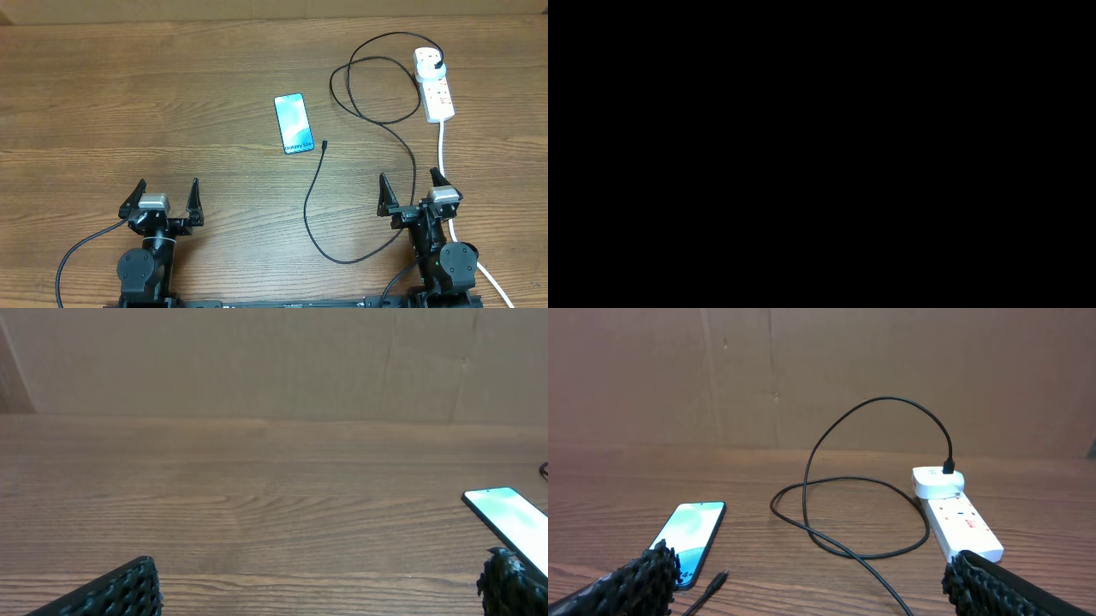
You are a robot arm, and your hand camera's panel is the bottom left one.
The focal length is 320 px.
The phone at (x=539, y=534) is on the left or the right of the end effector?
right
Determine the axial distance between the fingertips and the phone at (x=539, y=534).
roughly 8.0 in
